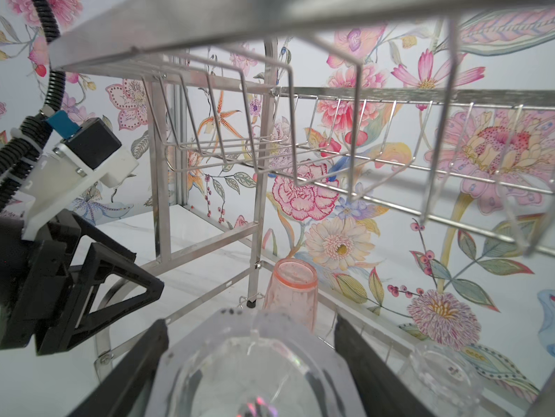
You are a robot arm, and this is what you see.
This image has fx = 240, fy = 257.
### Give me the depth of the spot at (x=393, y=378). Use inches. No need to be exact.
3 in

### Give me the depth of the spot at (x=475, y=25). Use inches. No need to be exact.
13 in

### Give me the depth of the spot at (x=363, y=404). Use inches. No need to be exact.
3 in

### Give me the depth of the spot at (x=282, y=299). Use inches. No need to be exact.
11 in

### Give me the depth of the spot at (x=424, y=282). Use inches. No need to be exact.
17 in

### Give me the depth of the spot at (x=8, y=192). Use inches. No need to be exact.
5 in

